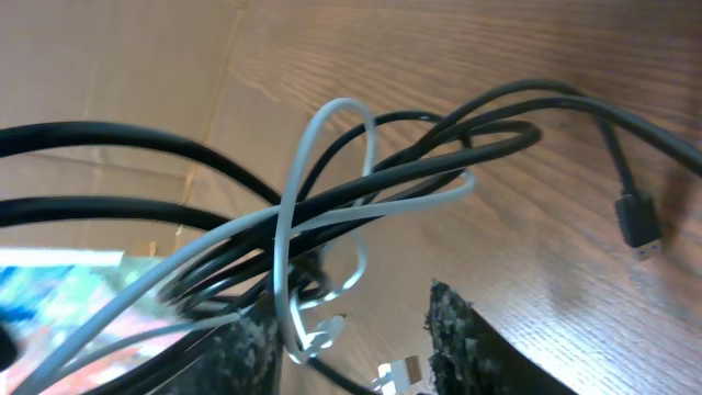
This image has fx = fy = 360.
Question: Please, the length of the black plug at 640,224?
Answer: 35 millimeters

